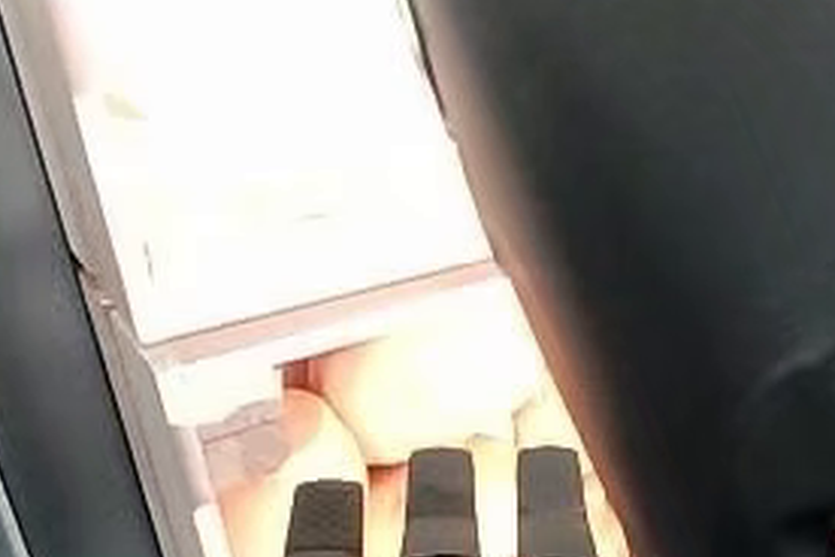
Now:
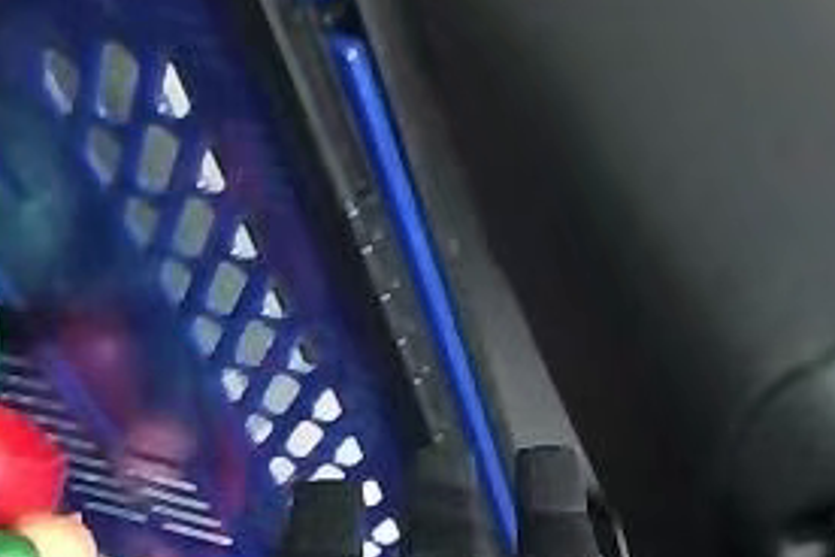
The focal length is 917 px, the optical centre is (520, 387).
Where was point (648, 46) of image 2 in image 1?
moved
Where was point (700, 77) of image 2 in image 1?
moved
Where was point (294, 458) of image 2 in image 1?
out of view
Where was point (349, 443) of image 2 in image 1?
out of view
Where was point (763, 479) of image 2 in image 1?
on the gripper
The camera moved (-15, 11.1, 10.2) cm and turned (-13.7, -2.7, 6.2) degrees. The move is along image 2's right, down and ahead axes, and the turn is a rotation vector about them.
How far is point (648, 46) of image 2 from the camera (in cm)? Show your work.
In image 1: it moved, so can't triangulate
Depth by eye ~ 6.7 cm
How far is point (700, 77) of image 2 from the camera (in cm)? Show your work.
In image 1: it moved, so can't triangulate
Depth by eye ~ 6.5 cm
